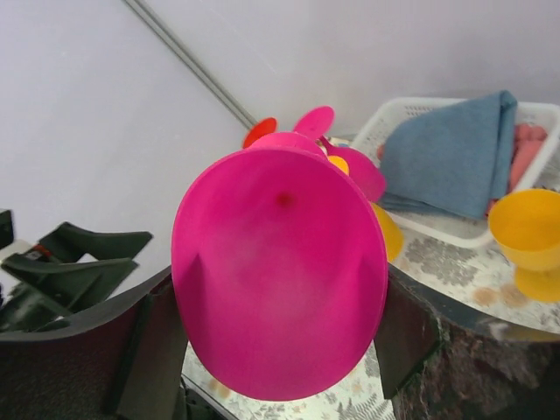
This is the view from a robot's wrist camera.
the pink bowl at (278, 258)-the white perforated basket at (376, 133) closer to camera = The pink bowl
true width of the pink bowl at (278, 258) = 2.7 inches
